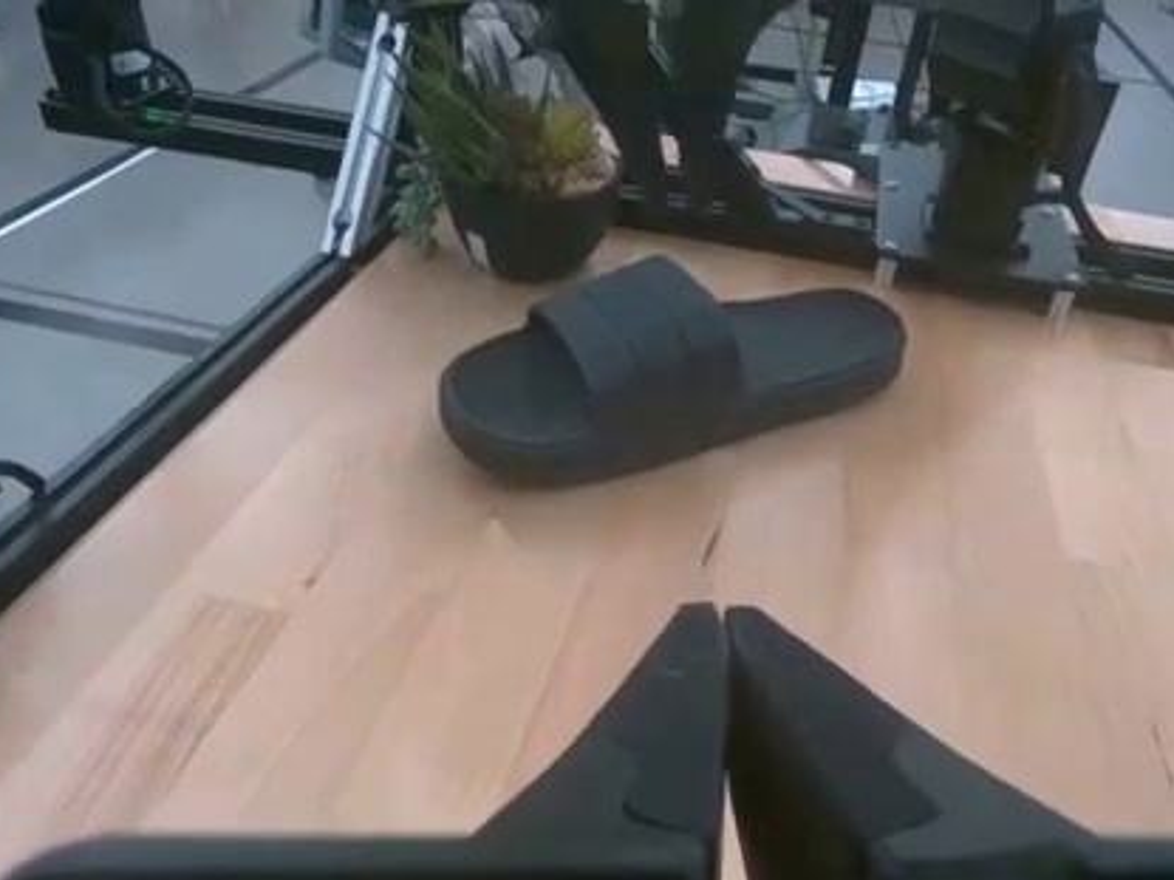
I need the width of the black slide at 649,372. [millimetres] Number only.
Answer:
88
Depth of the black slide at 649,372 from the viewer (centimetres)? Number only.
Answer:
37.2
